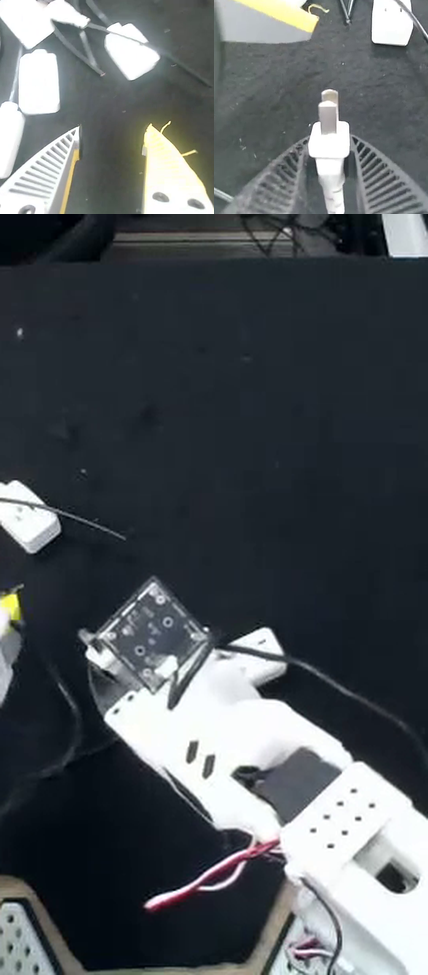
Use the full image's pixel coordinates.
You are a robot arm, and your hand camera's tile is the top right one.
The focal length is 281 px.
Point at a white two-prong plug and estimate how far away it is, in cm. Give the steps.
Location: (328, 138)
Edges: (309, 154), (349, 154)
Apparent size = 349 - 309 = 40 px
True size: about 1.6 cm
Depth = focal length * true size / apparent size = 281 * 1.6 / 40 = 11.2 cm
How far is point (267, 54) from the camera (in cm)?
21.4
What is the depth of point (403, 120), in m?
0.196
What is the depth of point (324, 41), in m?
0.223
